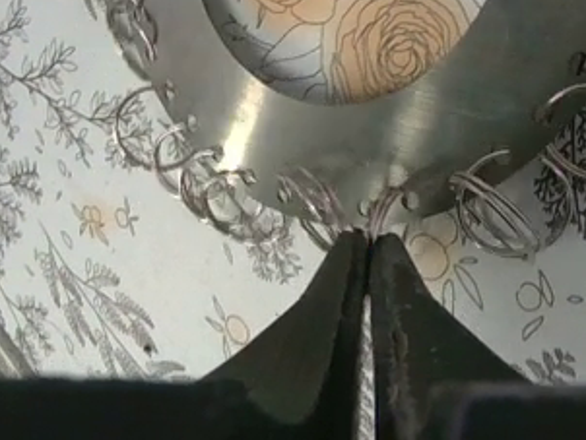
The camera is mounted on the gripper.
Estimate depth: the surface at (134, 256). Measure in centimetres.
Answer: 23.5
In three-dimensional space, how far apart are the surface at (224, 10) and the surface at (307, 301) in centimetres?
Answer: 10.7
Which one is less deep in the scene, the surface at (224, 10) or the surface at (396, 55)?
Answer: surface at (396, 55)
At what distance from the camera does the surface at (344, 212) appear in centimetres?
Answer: 17.2
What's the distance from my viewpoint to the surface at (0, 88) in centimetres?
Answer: 26.2
